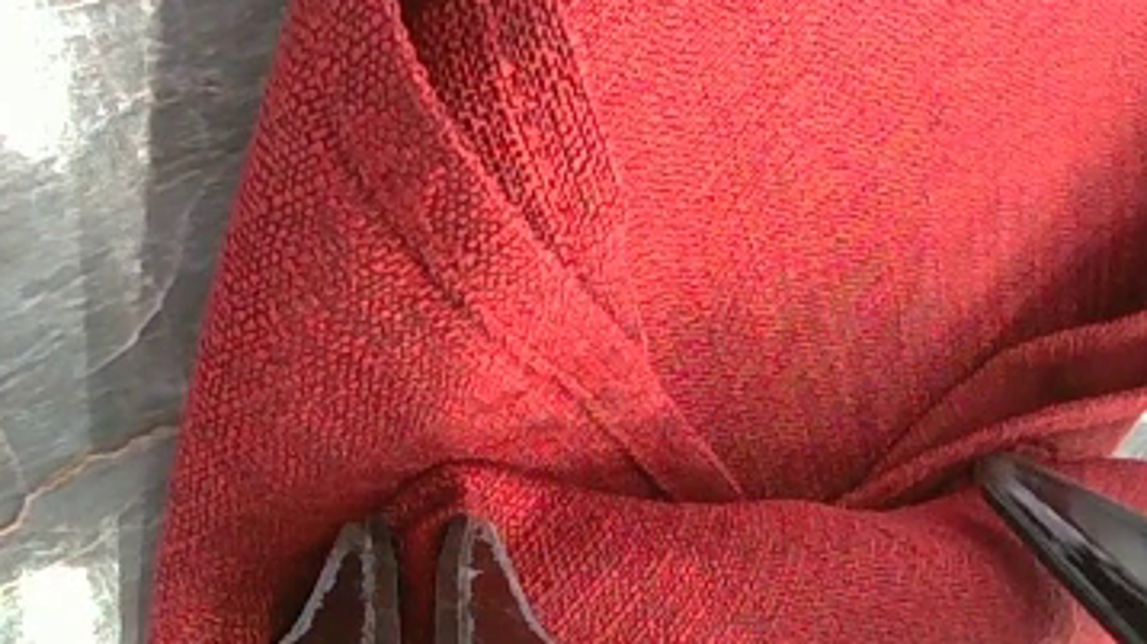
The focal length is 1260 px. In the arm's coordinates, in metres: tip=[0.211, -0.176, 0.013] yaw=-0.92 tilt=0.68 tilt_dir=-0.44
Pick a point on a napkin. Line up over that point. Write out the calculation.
Napkin: at (837, 100)
Spot straight below the gripper: (387, 516)
Offset right in the picture ≈ 0.073 m
Offset up in the picture ≈ 0.037 m
Picture right, in the arm's axes = (cos(yaw), sin(yaw)) = (cos(-0.92), sin(-0.92)) = (0.606, -0.796)
Picture up, in the arm's axes = (-sin(yaw), cos(yaw)) = (0.796, 0.606)
Move = offset right × picture right + offset up × picture up = 0.073 × (0.606, -0.796) + 0.037 × (0.796, 0.606) = (0.074, -0.036) m
Target = tip + move = (0.211, -0.176) + (0.074, -0.036) = (0.285, -0.212) m
Distance to move = √(0.074² + (-0.036)²) = 0.082 m
Lined up to begin with (within 0.02 m)? 0.082 ≥ 0.02, so no
